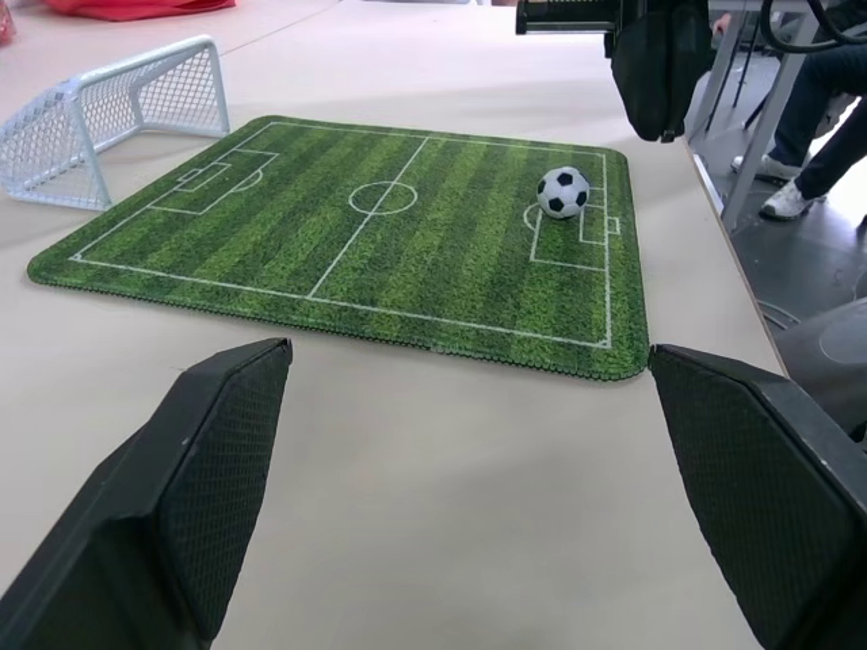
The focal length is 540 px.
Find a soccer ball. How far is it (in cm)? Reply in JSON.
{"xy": [564, 191], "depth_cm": 23.9}
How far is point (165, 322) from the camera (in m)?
0.188
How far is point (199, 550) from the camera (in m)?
0.064
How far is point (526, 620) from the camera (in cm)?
11.1
